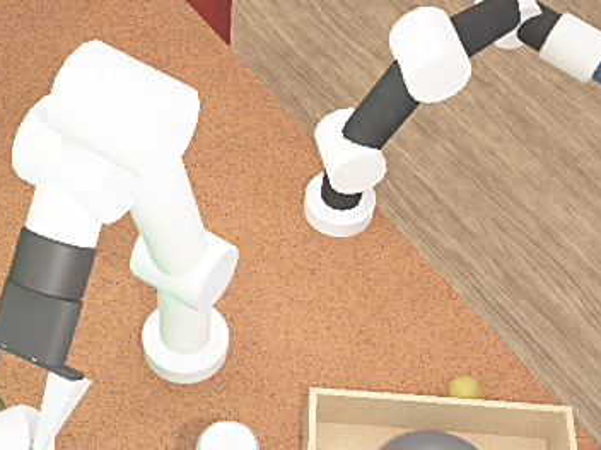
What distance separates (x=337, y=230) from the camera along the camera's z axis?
1.303 m

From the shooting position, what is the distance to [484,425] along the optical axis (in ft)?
3.710

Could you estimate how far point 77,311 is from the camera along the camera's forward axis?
81.4 centimetres

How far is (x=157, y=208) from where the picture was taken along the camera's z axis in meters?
0.853

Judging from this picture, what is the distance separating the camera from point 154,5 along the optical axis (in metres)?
1.570

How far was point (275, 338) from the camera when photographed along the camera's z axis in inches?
47.57

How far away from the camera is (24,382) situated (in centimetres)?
113.4

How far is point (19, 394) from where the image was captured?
1123 millimetres

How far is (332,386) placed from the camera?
1.174 meters
